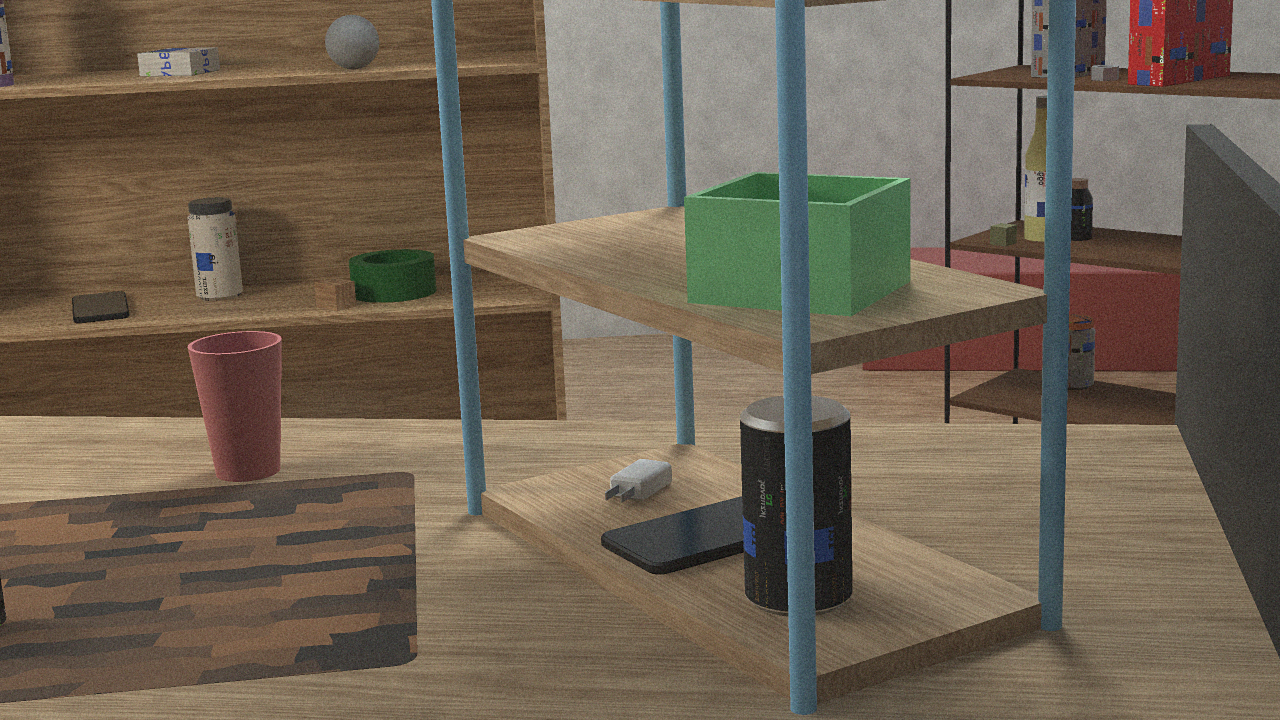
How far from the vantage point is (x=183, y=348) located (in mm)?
2428

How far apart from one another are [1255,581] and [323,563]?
61.6 cm

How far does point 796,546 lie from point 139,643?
434mm

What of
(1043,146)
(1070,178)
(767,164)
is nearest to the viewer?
(1070,178)

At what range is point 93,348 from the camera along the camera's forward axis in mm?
2419

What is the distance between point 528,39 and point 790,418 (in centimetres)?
152.7

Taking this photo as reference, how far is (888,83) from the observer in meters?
4.46

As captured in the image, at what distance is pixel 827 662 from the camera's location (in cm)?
98.4

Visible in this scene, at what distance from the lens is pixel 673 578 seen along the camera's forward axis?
111.4 cm

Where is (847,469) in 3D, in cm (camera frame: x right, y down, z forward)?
(12.4, 6.5, 103.7)

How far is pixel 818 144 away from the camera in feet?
14.70

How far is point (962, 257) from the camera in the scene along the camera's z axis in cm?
420.9

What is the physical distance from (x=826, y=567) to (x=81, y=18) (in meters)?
1.63

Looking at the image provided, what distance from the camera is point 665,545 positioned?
1148 mm

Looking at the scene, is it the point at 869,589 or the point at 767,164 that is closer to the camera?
the point at 869,589

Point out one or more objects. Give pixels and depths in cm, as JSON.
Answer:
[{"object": "cup", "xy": [240, 401], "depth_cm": 137.0}, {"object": "bin", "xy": [840, 242], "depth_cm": 96.3}]

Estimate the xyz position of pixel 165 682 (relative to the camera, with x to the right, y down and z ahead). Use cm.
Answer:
(-28.2, 19.2, 103.4)

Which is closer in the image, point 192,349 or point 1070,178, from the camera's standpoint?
point 1070,178
